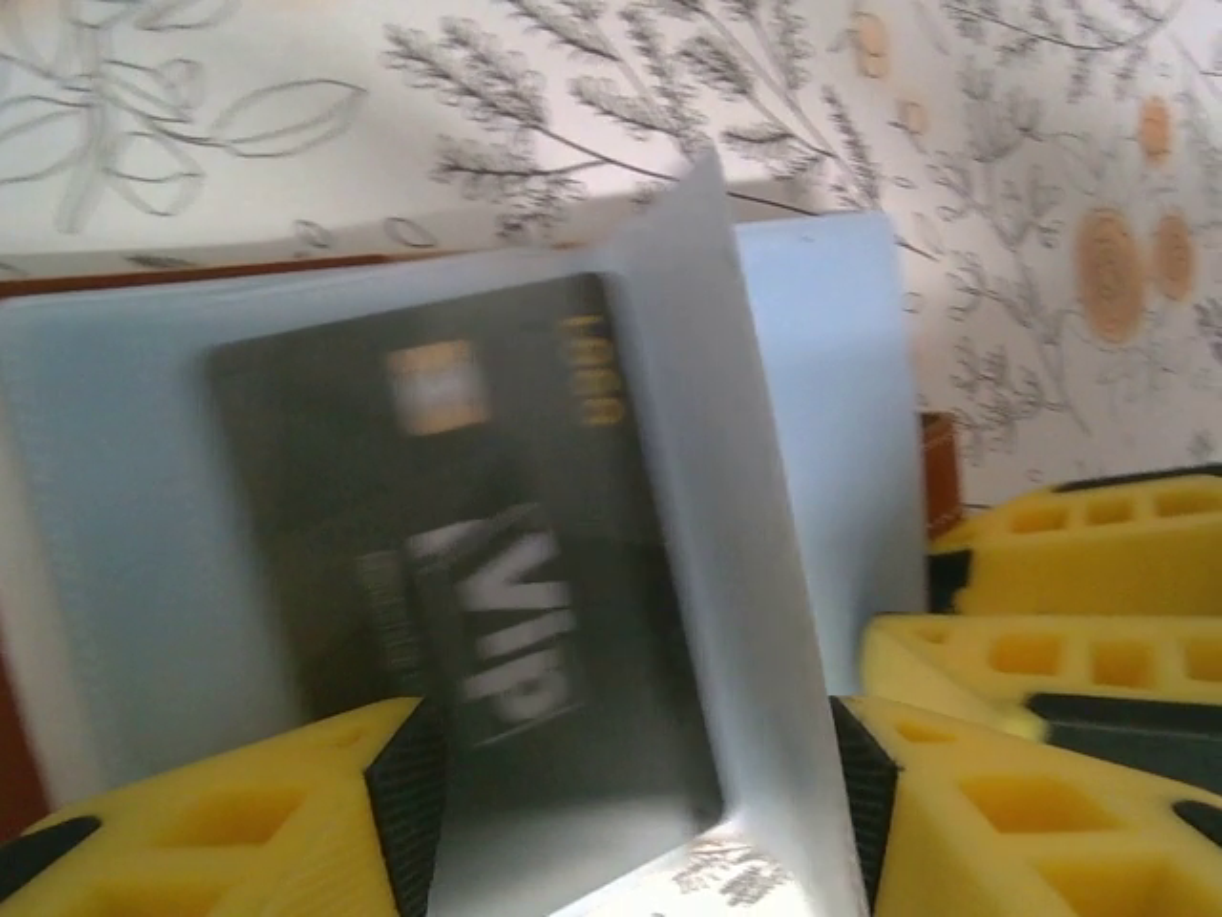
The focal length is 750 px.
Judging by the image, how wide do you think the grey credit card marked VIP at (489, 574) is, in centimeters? 2 centimeters.
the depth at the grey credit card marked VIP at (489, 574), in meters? 0.10 meters.
